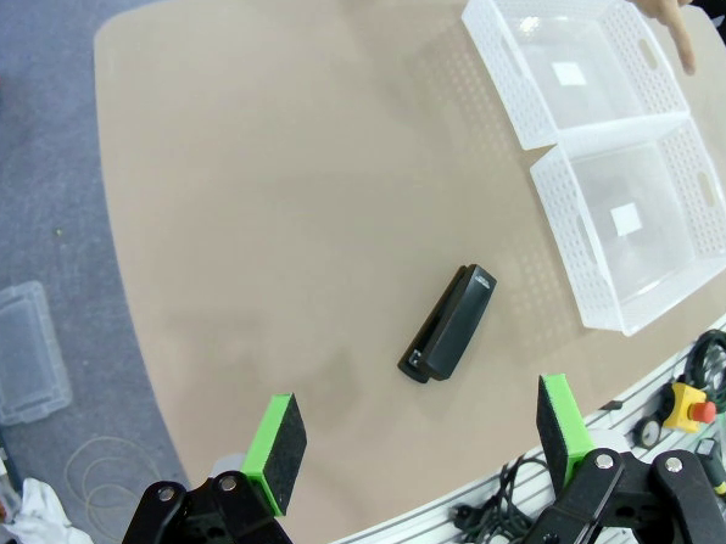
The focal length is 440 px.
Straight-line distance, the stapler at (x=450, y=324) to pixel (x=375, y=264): 0.091m.
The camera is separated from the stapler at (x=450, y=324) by 0.376m.
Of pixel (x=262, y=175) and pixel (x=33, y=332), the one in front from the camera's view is pixel (x=262, y=175).
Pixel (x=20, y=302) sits 1.058m from the camera.
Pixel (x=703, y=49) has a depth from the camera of 0.636m.
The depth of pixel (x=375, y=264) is 0.415m.
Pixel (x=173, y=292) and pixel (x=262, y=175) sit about 0.136m from each other.
